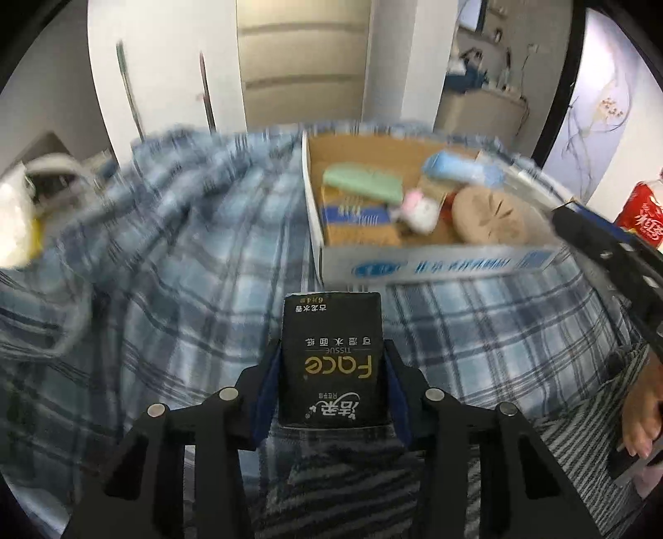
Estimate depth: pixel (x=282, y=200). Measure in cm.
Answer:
23.7
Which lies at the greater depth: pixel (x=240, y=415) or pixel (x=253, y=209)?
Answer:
pixel (x=253, y=209)
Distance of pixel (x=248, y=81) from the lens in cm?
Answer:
73.6
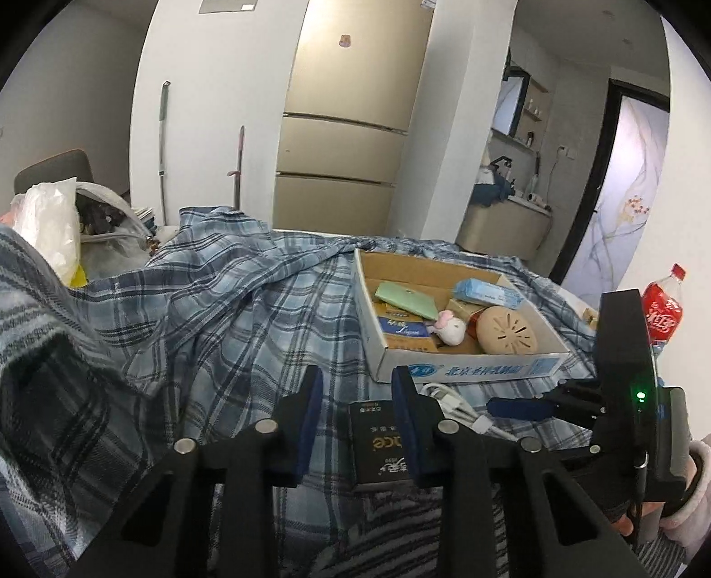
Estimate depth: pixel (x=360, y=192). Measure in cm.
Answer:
115.4
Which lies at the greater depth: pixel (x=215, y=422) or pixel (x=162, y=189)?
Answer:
pixel (x=162, y=189)
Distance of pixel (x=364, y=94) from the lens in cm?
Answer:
91.2
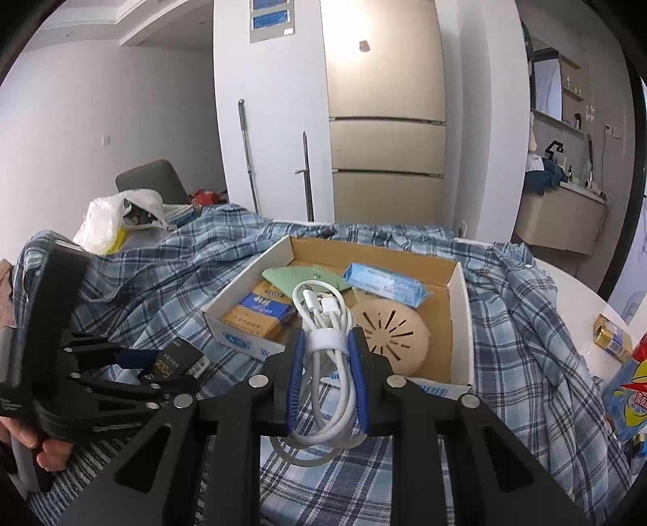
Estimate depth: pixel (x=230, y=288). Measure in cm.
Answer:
25.3
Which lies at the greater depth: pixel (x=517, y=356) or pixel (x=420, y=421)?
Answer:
pixel (x=517, y=356)
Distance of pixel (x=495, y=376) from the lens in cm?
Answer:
18.0
